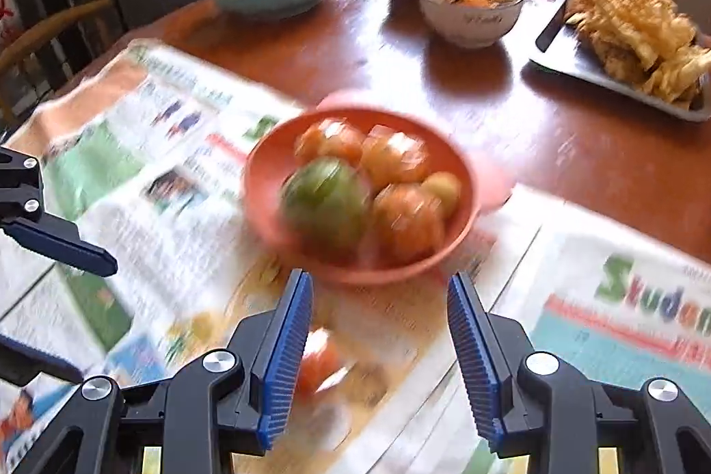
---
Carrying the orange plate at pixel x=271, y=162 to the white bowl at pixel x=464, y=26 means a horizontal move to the right in the frame.
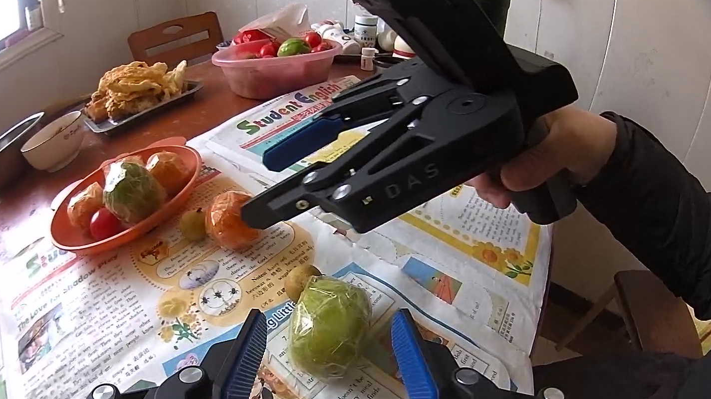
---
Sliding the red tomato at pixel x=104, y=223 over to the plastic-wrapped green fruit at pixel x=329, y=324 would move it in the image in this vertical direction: down.
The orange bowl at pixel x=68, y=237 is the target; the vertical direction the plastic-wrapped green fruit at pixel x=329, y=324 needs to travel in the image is up.
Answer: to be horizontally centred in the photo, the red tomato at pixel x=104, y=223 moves right.
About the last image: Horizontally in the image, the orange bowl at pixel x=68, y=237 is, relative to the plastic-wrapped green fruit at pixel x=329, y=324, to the left.
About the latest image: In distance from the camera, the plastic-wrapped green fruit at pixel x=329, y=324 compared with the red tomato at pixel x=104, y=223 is closer.
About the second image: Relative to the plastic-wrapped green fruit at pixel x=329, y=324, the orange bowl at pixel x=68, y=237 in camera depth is farther.
